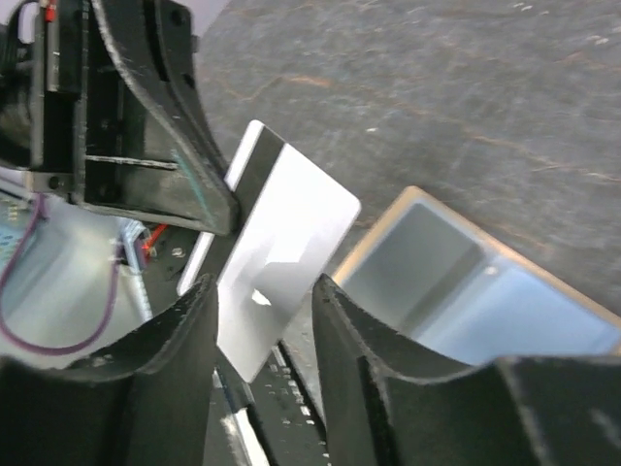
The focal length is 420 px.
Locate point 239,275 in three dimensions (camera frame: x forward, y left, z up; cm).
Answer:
(16.1, 2.8, -1.6)

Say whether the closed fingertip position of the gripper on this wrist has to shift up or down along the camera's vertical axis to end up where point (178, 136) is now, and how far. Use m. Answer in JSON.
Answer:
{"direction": "up", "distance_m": 0.055}

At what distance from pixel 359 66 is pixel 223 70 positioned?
210 millimetres

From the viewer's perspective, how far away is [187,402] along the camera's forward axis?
0.085 m

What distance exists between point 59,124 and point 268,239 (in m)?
0.116

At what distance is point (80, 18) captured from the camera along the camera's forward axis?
0.168 metres

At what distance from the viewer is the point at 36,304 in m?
0.586

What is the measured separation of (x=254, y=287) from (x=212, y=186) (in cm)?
4.1

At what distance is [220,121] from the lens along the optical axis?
47.9cm

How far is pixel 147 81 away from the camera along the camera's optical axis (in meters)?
0.167

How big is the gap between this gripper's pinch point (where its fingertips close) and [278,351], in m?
0.188

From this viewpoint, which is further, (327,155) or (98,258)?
(98,258)

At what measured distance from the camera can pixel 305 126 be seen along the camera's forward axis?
0.394 metres

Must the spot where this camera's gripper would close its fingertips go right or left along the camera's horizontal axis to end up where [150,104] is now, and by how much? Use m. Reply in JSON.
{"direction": "left", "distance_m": 0.047}

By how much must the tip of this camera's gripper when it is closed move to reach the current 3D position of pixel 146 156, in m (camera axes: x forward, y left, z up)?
(0.027, 0.055, 0.050)

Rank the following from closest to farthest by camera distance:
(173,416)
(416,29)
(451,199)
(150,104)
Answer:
(173,416) < (150,104) < (451,199) < (416,29)

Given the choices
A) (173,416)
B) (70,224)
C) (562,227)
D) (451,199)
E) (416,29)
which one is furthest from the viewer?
(70,224)

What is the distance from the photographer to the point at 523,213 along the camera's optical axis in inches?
10.24

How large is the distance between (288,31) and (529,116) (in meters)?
0.289

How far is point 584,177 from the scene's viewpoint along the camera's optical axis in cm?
24.9

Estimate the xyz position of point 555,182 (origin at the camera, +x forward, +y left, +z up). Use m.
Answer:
(0.257, -0.141, 0.029)

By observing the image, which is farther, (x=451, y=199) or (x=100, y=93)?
(x=451, y=199)

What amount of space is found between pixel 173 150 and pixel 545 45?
0.261m

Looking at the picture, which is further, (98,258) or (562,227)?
(98,258)

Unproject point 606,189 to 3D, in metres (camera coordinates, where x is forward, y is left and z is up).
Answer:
(0.241, -0.159, 0.023)

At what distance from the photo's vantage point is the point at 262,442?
0.300 m
